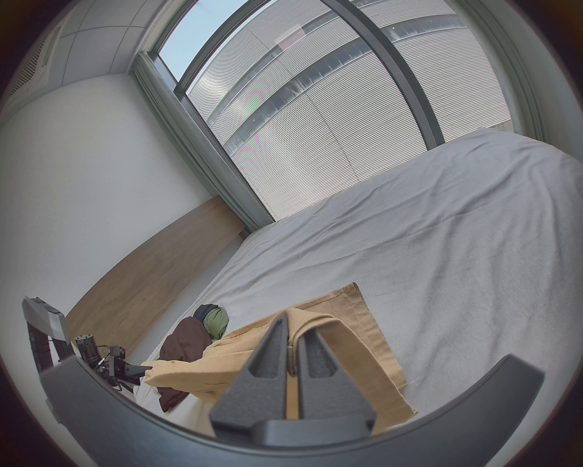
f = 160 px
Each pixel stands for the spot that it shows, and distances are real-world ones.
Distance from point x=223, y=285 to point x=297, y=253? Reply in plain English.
My estimate is 18.0 inches.

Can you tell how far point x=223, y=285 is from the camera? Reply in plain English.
30.1 inches or so.

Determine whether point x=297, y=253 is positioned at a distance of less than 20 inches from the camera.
no

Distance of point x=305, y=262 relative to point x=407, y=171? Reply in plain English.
The distance is about 25.8 inches.

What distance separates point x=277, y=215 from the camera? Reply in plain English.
Its depth is about 54.4 inches.

